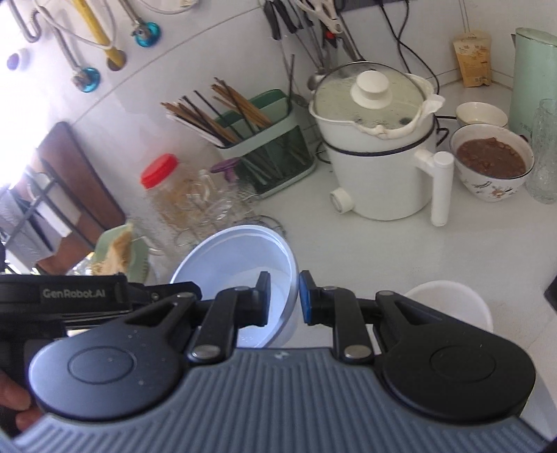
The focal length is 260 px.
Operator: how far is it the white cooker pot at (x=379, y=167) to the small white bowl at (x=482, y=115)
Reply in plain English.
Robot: As the crow flies, the white cooker pot at (x=379, y=167) to the small white bowl at (x=482, y=115) is 13.1 inches.
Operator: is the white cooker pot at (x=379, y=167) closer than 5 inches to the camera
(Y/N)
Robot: N.
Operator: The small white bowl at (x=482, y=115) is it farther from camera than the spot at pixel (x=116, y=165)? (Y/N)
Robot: N.
